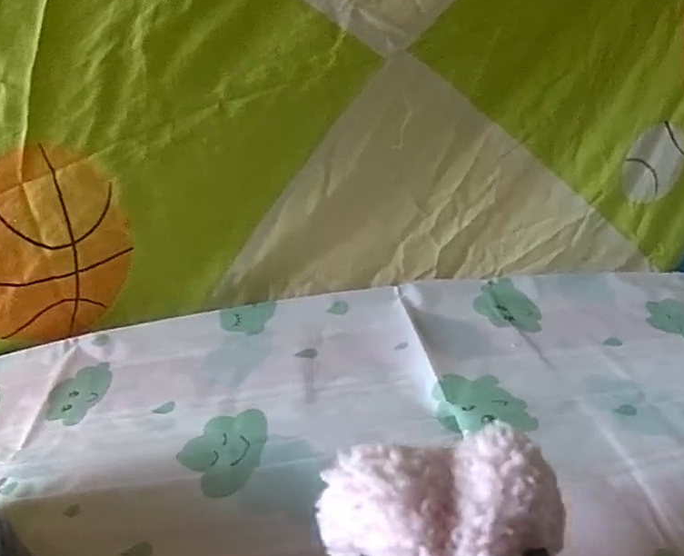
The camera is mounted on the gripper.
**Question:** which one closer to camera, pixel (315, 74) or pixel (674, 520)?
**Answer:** Pixel (674, 520).

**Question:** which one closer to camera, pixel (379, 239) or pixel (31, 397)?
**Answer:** Pixel (31, 397).

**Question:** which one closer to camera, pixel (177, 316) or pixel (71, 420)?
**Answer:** Pixel (71, 420).

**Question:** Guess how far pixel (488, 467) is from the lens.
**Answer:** 11.2cm.

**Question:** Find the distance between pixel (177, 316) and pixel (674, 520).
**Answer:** 33.9cm.

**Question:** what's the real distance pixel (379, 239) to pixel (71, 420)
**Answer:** 24.0cm.

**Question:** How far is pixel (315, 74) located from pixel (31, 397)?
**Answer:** 27.0cm.

